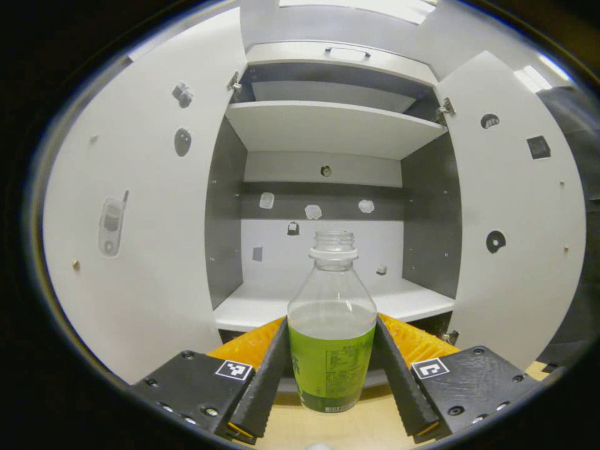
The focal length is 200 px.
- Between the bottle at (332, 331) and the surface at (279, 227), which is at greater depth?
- The surface at (279, 227).
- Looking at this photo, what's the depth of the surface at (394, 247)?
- It's roughly 528 mm from the lens.
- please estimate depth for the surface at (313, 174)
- That's 530 mm.
